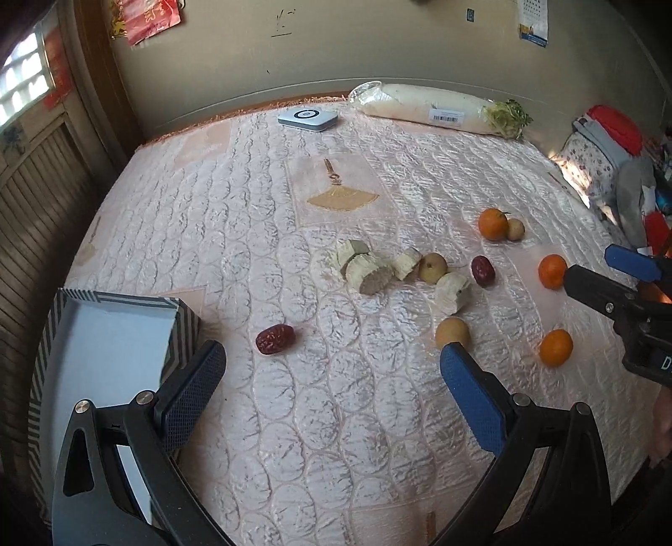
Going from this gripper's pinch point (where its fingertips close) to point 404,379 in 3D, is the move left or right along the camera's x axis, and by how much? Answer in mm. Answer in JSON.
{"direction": "right", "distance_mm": 51}

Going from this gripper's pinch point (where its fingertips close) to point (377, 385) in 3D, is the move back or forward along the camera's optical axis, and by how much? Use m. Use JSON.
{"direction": "forward", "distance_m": 0.036}

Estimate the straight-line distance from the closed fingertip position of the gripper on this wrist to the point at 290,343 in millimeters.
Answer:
61

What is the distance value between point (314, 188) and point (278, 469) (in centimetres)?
27.1

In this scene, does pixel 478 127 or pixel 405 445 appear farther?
pixel 478 127

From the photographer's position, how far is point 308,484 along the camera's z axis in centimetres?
12.9

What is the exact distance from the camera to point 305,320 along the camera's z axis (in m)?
0.20

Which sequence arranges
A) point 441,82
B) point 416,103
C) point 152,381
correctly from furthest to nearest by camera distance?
point 441,82, point 416,103, point 152,381

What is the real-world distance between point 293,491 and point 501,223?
0.29 metres

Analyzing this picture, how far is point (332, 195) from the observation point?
275 mm

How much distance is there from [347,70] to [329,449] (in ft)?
2.63

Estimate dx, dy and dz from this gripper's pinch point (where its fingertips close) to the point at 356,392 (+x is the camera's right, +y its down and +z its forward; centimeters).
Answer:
(1.7, 4.6, 3.4)

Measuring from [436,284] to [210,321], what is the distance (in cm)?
18.5

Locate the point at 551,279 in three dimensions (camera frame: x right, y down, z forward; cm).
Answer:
(21.0, 0.5, 18.2)

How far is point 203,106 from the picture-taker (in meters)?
0.55

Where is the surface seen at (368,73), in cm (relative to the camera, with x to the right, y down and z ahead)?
(10.3, -57.4, 57.0)

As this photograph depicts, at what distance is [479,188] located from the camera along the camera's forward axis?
0.28 m

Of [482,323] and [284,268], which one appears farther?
[284,268]

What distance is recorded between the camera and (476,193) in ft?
0.89

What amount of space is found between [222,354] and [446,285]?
15.6 cm

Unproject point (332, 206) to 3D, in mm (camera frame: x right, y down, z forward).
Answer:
(0, -72, 264)

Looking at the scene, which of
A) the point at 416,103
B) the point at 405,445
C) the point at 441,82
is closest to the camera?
the point at 405,445

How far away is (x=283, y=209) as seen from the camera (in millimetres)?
267

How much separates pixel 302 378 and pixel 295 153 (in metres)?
0.29

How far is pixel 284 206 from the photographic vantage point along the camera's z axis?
0.887ft

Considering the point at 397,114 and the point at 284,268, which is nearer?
the point at 284,268

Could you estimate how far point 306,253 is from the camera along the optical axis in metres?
0.23
